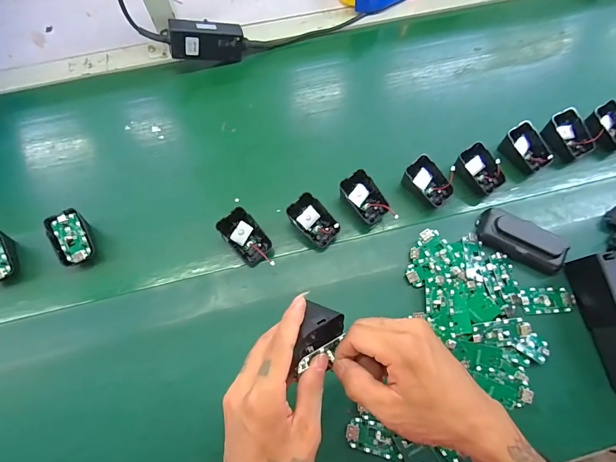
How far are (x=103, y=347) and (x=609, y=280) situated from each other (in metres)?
0.581

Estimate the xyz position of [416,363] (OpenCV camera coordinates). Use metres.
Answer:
(0.076, 0.093, 0.242)

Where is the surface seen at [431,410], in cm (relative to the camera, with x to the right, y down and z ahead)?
(8.5, 12.4, 23.8)

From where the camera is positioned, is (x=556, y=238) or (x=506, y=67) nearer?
(x=556, y=238)

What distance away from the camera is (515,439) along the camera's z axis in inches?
9.98

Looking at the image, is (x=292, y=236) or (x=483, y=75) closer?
(x=292, y=236)

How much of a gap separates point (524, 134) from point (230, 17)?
0.558 metres

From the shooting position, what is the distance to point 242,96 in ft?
1.886

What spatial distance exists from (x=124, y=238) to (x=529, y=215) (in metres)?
0.551

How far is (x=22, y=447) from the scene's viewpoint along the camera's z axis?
0.381 metres

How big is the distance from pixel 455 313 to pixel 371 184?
194mm

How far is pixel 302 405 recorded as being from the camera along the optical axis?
25.6cm

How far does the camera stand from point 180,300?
0.431 meters

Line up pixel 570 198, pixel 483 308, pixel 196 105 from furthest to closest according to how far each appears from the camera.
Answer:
pixel 196 105 → pixel 570 198 → pixel 483 308

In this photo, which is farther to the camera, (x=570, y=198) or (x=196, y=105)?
(x=196, y=105)

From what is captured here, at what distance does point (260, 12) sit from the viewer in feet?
2.182

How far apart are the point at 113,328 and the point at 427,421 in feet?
1.182

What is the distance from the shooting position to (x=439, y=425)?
0.238 meters

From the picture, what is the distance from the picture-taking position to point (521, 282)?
17.19 inches

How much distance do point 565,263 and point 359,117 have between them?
1.155 ft

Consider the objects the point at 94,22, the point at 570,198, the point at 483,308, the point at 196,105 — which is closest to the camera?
the point at 483,308

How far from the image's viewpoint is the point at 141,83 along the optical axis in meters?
0.588

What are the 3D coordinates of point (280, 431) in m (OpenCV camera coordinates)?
(-0.018, 0.135, 0.233)
